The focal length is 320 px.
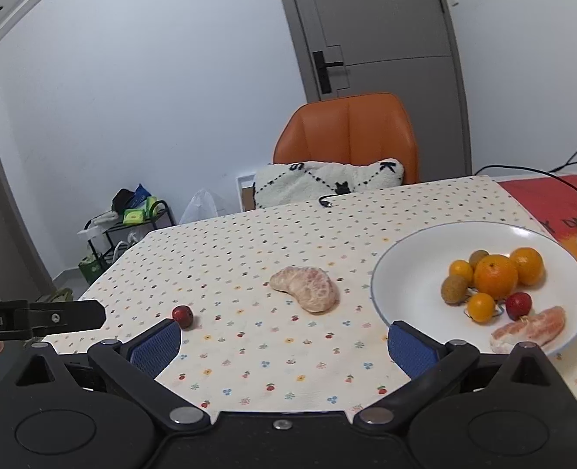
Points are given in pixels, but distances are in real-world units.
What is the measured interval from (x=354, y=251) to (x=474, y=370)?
1.110 feet

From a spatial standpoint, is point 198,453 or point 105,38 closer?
point 198,453

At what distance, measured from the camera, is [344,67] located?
1.559 metres

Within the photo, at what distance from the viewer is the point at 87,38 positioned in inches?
61.55

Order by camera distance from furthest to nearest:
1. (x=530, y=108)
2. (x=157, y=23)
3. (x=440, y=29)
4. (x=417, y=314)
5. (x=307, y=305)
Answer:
1. (x=157, y=23)
2. (x=440, y=29)
3. (x=530, y=108)
4. (x=307, y=305)
5. (x=417, y=314)

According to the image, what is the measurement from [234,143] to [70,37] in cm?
149.1

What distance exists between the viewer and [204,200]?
1.732 metres

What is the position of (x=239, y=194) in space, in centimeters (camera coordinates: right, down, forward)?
(-29.9, -24.7, 195.2)

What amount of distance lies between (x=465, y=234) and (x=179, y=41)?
187.7 cm

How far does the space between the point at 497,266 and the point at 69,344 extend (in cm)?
50.8

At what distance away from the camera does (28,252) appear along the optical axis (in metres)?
2.095

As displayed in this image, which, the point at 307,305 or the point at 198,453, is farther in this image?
the point at 307,305

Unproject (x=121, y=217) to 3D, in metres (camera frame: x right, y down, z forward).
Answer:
(-1.098, -0.115, 1.936)

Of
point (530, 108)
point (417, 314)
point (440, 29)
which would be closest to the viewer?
point (417, 314)

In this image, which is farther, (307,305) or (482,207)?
(482,207)

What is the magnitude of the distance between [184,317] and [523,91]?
4.409 feet

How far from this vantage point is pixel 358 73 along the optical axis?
1567mm

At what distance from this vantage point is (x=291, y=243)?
47.3 centimetres

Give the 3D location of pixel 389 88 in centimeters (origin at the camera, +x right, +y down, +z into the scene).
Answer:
(54.9, -79.5, 157.8)

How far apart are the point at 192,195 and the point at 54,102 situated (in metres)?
1.339

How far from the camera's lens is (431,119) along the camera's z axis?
5.310 ft

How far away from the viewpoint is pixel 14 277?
1971 millimetres

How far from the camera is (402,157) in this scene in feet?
2.800
